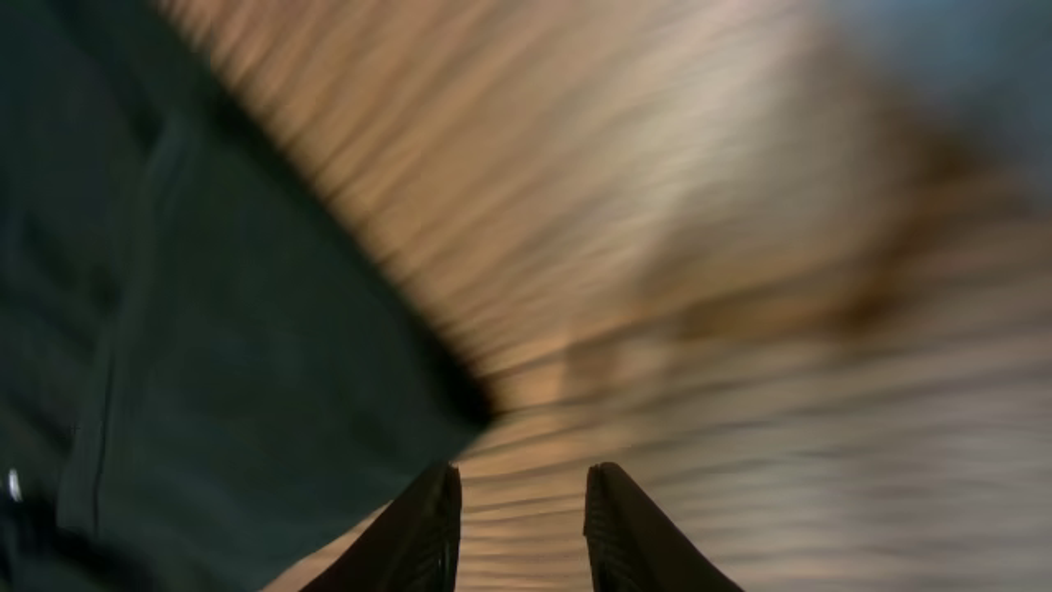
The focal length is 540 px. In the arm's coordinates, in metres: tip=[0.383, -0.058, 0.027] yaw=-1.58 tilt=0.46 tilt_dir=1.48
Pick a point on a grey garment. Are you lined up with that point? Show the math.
Grey garment: at (962, 48)
Going straight down, the gripper lands at: (590, 391)
Offset right in the image ≈ 0.051 m
Offset up in the image ≈ 0.072 m
Image right, in the arm's axes = (cos(yaw), sin(yaw)) = (cos(-1.58), sin(-1.58)) = (-0.009, -1.000)
Image up, in the arm's axes = (-sin(yaw), cos(yaw)) = (1.000, -0.009)
Move = offset right × image right + offset up × image up = 0.051 × (-0.009, -1.000) + 0.072 × (1.000, -0.009) = (0.072, -0.052) m
Goal = tip + move = (0.383, -0.058) + (0.072, -0.052) = (0.455, -0.110) m
Distance to move = √(0.072² + (-0.052)²) = 0.089 m
Lined up (within 0.02 m)? 0.089 ≥ 0.02, so no
